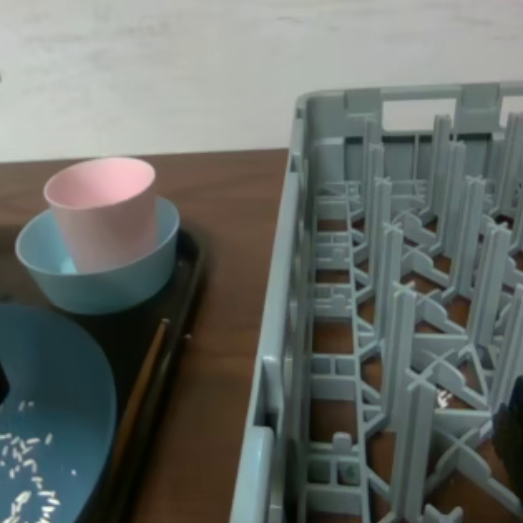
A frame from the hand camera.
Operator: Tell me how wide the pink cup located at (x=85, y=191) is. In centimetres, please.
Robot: Approximately 6.6 centimetres
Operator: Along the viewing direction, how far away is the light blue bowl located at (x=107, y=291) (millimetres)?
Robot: Approximately 362 millimetres
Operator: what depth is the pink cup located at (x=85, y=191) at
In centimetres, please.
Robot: Approximately 38.8 centimetres
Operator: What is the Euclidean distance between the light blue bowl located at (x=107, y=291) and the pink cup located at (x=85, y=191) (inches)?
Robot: Approximately 3.0 inches
